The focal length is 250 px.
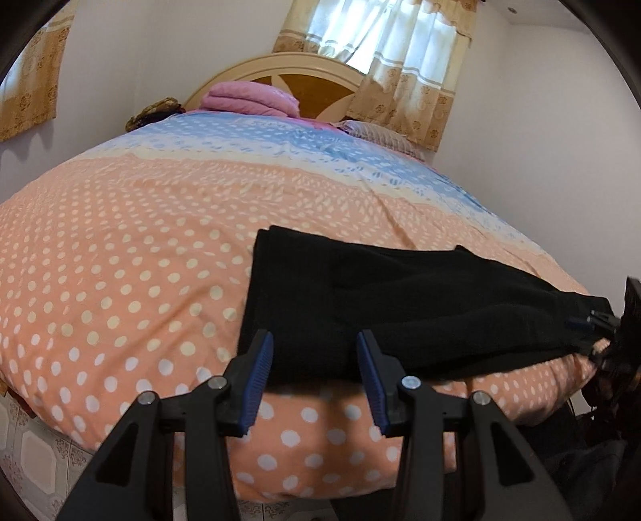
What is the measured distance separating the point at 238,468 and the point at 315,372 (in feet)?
0.227

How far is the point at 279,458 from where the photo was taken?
0.324 ft

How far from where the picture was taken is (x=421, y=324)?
153 mm

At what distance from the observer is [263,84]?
3.820ft

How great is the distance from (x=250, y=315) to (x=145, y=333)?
72mm

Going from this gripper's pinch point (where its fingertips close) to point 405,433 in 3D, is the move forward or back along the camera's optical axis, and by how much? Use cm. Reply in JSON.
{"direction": "back", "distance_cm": 6.8}

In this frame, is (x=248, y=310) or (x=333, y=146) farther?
(x=333, y=146)

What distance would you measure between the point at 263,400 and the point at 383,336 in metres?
0.080

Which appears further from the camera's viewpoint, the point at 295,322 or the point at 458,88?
the point at 458,88

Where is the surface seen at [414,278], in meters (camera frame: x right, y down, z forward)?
(0.089, 0.004, 0.204)

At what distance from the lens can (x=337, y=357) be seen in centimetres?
13.2

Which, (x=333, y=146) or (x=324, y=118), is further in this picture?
(x=324, y=118)

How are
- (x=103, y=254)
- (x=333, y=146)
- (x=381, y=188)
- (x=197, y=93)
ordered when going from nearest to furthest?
(x=103, y=254) < (x=381, y=188) < (x=333, y=146) < (x=197, y=93)

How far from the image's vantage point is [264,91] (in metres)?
1.136

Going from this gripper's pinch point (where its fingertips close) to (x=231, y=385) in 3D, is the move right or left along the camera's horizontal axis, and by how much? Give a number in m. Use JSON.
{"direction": "left", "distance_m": 0.028}

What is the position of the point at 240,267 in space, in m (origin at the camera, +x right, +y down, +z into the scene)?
(-0.057, -0.006, 0.190)

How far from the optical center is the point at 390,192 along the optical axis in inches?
18.99

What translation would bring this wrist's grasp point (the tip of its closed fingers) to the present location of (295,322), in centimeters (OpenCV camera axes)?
(-1.0, -0.6, 1.7)

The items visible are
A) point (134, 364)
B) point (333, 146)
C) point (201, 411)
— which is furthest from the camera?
point (333, 146)

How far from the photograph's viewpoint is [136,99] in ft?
4.036

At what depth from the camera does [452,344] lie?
143 millimetres

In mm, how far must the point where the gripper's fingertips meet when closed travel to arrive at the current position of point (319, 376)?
23

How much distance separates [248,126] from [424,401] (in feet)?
3.332

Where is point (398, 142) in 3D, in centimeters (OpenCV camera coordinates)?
(60.5, -93.4, 149.1)

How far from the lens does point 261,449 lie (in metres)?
0.100

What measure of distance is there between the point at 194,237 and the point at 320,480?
0.209 metres

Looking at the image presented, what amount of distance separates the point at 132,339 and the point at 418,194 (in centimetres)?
61.6
